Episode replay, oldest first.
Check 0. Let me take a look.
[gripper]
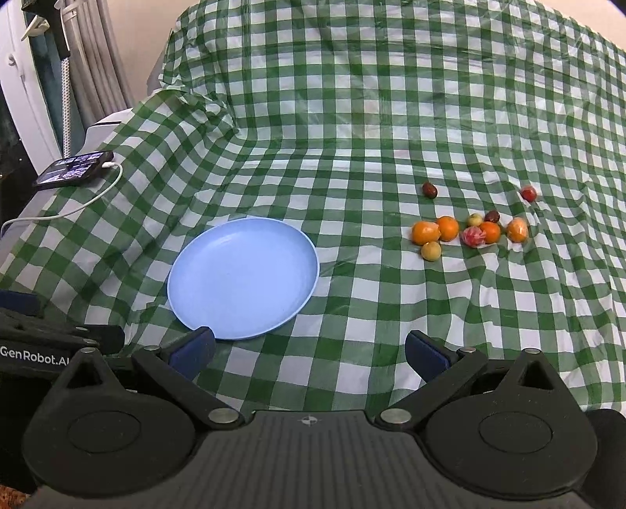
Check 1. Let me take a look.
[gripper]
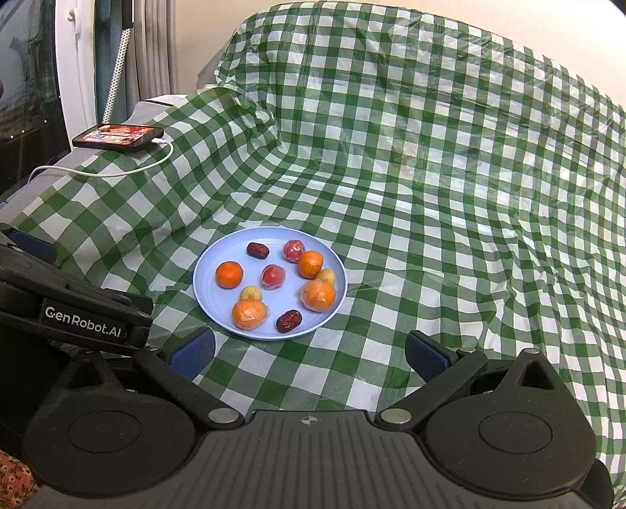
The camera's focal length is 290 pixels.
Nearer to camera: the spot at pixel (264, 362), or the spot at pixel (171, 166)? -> the spot at pixel (264, 362)
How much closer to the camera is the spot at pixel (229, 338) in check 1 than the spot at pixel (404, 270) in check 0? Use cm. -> 5.3cm
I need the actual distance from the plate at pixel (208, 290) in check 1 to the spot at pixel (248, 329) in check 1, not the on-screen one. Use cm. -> about 8.6cm
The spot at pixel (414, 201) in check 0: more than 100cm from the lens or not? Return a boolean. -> false
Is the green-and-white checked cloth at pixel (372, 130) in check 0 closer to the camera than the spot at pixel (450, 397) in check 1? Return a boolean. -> false
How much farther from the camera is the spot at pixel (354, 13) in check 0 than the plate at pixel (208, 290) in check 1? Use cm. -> 8.7cm
